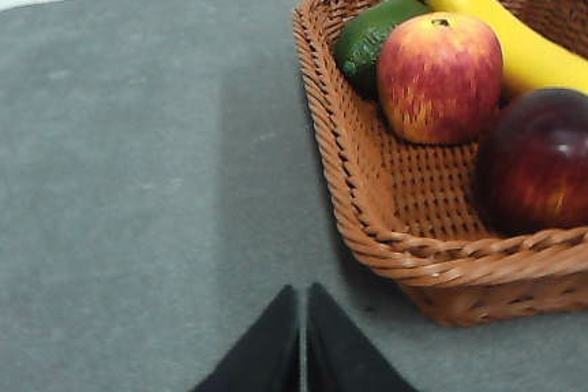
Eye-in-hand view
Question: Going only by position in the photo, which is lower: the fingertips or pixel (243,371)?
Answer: Pixel (243,371).

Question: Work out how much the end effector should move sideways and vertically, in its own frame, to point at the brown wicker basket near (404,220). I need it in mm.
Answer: 49 millimeters right; 66 millimeters down.

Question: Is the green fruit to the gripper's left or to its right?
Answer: Right.

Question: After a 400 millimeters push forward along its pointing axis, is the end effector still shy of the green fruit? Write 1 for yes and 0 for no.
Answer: 0

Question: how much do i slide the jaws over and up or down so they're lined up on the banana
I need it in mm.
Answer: 125 millimeters right; 10 millimeters up.

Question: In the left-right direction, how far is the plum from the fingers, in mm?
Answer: 99 millimeters right.

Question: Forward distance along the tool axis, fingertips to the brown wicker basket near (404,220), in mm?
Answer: 169 millimeters.

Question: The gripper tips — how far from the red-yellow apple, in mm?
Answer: 221 millimeters.

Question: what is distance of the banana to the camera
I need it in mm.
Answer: 376 millimeters.

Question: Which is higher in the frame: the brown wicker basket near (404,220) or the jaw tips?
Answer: The brown wicker basket near (404,220).

